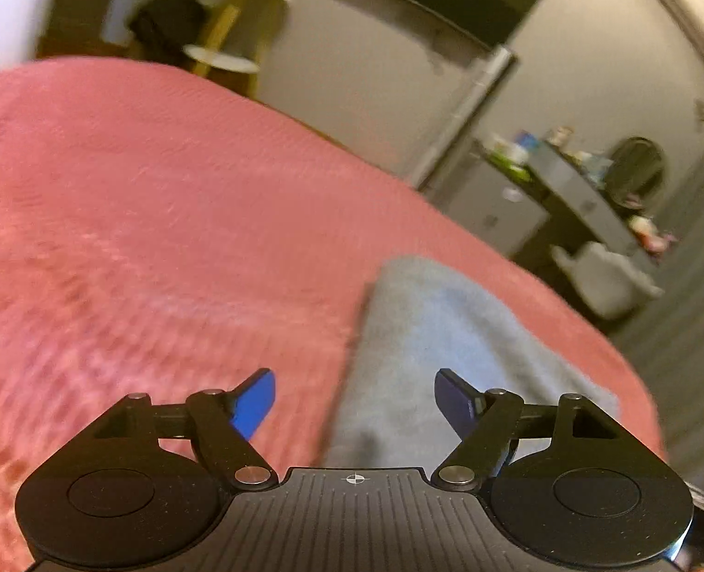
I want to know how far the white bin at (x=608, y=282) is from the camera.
~1.23 metres.

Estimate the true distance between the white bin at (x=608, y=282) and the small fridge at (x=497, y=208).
~0.61 metres.

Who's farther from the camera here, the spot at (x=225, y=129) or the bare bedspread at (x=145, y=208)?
The spot at (x=225, y=129).

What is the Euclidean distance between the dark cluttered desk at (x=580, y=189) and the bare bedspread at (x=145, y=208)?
~1.60 metres.

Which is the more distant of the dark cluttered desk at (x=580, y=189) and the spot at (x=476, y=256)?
The dark cluttered desk at (x=580, y=189).

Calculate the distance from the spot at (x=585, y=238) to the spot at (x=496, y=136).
~0.66 metres.

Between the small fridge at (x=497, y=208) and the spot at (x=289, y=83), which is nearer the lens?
The small fridge at (x=497, y=208).

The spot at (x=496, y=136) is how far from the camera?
~1.50 metres.

